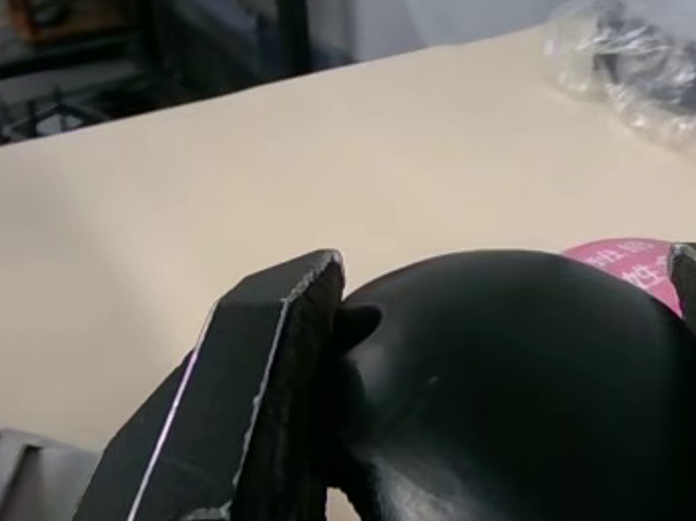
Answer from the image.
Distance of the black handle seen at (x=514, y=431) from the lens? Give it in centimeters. About 7.0 centimeters.
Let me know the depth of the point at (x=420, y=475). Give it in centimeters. I'd estimate 7.0 centimeters.
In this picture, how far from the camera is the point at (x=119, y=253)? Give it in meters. I'd say 0.618 meters.
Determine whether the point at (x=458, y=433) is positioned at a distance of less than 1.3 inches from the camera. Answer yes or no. No.
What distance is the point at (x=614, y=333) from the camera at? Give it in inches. Maybe 3.1 inches.
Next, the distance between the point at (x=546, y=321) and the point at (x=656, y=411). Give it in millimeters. I'd say 14 millimeters.
